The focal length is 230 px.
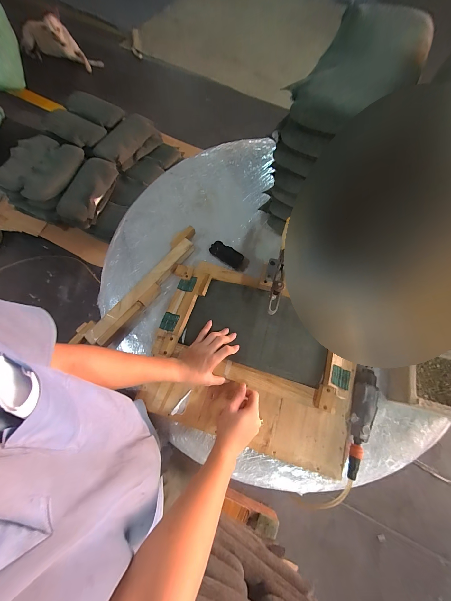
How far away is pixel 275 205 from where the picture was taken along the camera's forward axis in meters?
0.714

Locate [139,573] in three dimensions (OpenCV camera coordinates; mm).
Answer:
(-101, 321, 271)

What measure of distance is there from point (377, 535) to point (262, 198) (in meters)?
1.704

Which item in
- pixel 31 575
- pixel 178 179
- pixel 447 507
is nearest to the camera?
pixel 31 575

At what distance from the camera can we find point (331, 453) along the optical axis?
56.8 centimetres

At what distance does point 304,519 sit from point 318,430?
3.513 ft

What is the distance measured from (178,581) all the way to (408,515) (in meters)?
1.621

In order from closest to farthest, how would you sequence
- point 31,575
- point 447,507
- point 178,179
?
point 31,575
point 178,179
point 447,507

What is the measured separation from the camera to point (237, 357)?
1.925 feet

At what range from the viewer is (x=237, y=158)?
87.7 cm

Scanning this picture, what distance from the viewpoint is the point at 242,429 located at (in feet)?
1.492

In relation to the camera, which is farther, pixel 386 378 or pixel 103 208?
pixel 103 208

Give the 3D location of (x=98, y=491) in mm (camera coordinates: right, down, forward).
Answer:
(-133, 200, 242)

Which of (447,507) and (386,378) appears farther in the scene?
(447,507)

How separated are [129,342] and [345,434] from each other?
2.051 ft

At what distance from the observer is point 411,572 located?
1123 millimetres

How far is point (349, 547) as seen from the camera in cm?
115.0

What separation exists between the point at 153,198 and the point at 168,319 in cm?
52.4

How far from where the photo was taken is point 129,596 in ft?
0.829

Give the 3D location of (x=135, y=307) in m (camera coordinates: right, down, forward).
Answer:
(-0.260, 0.019, 0.667)

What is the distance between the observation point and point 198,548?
0.301 m

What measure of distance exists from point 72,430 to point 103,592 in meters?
0.149

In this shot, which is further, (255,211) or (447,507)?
(447,507)
